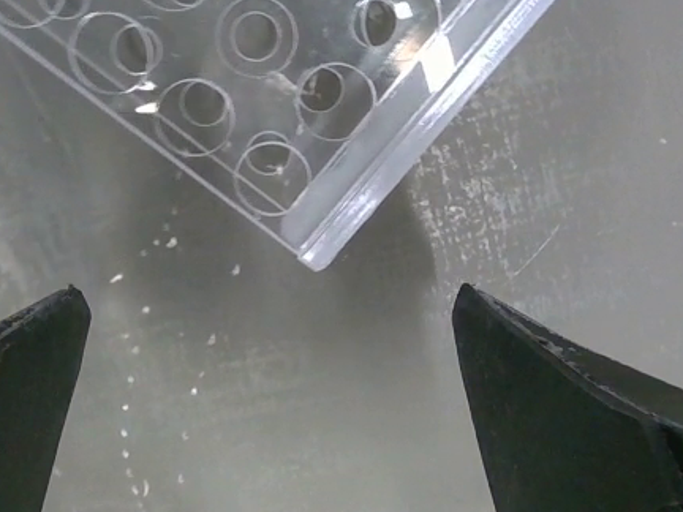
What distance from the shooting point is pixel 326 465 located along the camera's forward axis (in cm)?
18.6

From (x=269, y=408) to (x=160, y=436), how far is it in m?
0.032

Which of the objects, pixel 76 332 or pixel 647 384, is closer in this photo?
pixel 647 384

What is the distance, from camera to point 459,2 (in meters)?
0.144

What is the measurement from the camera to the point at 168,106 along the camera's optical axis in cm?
14.3

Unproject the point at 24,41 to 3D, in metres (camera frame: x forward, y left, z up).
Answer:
(0.133, 0.072, 0.049)

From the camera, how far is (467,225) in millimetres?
165

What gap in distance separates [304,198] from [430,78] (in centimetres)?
4.2

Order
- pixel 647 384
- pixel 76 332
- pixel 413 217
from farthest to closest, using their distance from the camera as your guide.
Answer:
pixel 413 217 → pixel 76 332 → pixel 647 384

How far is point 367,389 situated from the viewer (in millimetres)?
178

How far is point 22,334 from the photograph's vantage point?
109 millimetres

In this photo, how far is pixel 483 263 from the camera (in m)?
0.169

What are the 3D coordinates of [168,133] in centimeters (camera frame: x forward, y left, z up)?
(14.5, 4.2, 3.0)

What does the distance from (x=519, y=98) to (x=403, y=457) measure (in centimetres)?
10.7

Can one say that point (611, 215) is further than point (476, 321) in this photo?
Yes

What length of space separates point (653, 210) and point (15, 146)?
0.539ft

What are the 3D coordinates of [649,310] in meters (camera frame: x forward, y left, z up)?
(0.182, -0.086, -0.015)

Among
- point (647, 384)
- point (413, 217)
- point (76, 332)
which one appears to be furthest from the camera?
point (413, 217)

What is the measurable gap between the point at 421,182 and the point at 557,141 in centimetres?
3.6

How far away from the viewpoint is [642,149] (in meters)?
0.164

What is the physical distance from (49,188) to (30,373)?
53 millimetres

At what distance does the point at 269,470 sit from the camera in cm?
18.4

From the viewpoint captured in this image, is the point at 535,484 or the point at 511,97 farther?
the point at 511,97
